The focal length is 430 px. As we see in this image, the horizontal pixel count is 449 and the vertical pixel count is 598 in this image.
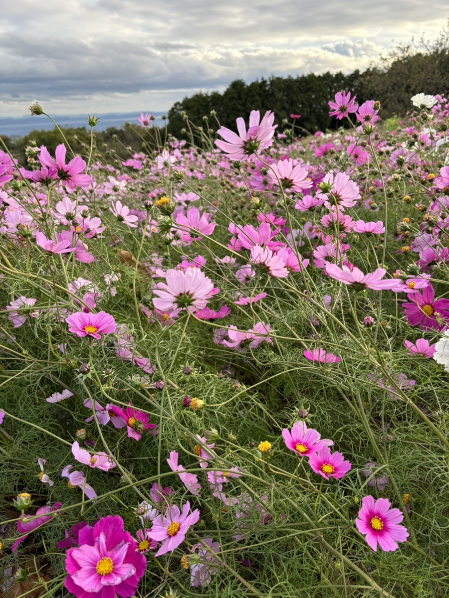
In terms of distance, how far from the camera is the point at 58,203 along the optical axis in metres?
1.45

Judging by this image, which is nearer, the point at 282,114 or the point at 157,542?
the point at 157,542

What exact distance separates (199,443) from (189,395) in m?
0.22

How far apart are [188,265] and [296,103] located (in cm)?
861

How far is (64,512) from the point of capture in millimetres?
970

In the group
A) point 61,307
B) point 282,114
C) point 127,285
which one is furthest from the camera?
point 282,114

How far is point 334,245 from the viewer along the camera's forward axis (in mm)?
1214

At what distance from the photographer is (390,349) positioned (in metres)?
0.95

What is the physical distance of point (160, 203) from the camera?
114cm

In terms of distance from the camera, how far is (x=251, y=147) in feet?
3.12

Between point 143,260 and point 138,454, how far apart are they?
2.72 ft

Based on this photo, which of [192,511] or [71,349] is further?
[71,349]

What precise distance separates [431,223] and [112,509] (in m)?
1.07

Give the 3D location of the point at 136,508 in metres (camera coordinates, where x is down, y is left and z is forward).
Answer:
(0.38, 0.16, 0.79)

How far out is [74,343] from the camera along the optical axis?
1.15 meters

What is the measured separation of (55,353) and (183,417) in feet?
1.05

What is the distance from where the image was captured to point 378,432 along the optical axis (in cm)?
105

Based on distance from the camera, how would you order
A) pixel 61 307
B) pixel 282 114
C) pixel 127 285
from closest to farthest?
1. pixel 61 307
2. pixel 127 285
3. pixel 282 114

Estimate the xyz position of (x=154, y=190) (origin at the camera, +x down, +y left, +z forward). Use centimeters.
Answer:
(-64, 41, 254)

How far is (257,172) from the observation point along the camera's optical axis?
7.73ft

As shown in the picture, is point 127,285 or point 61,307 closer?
point 61,307

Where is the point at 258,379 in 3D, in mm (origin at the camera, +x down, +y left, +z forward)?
(246, -104, 1312)

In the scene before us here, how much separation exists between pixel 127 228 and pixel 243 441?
1.52m
